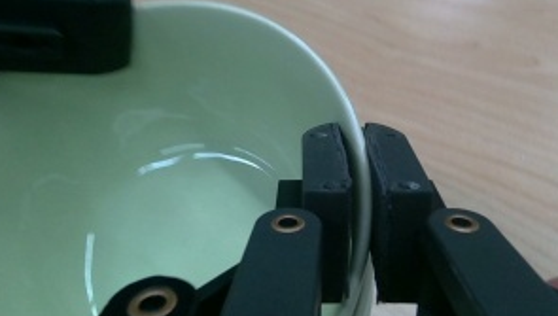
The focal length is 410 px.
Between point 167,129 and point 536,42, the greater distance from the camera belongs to point 536,42.
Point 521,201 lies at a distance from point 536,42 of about 14.0cm.
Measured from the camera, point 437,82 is 26.2cm away.
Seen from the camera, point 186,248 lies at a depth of 16.0cm.
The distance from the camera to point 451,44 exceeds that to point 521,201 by 9.1cm.
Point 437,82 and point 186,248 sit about 19.3cm from each other.
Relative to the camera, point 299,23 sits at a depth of 34.4cm.
